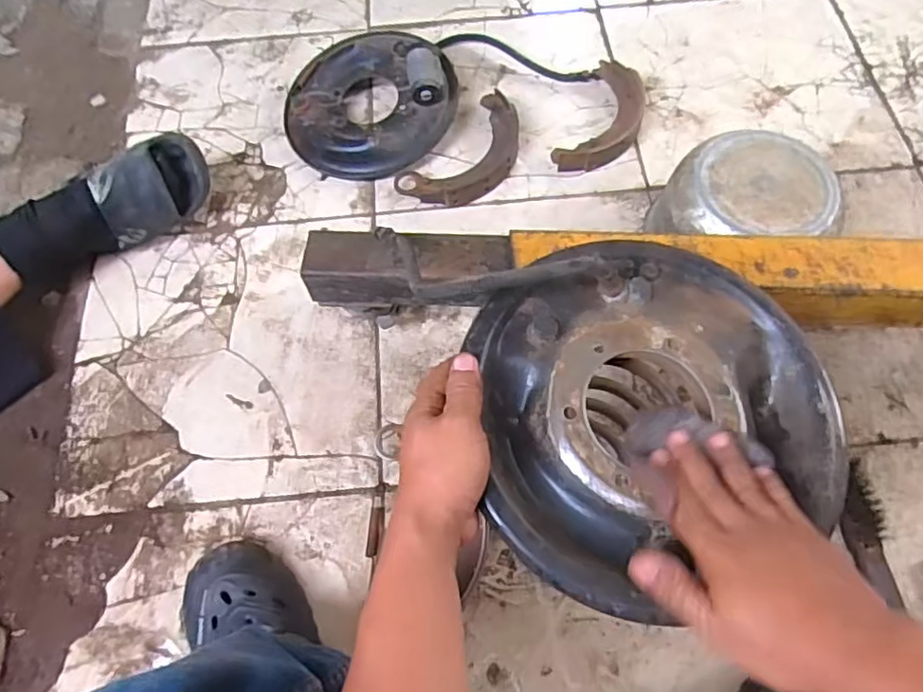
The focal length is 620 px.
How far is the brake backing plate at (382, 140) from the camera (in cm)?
95.6
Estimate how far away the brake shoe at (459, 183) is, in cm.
93.5
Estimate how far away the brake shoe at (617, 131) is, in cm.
95.3
